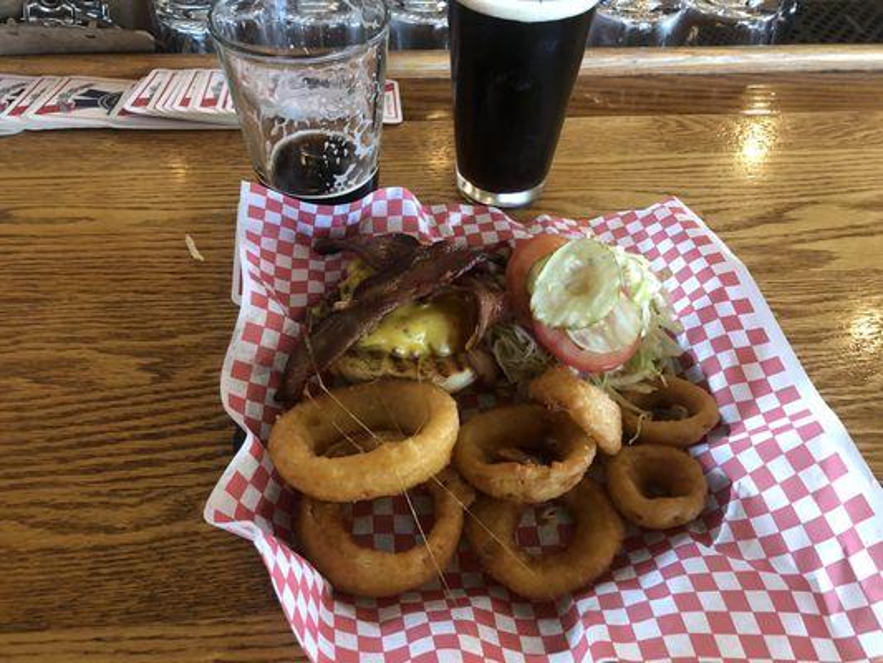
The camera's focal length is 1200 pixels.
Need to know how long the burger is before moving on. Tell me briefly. Somewhere around 12.3 cm.
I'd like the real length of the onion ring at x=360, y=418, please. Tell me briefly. 9.7 cm end to end.
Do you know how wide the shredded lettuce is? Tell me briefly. It's about 10.6 cm across.
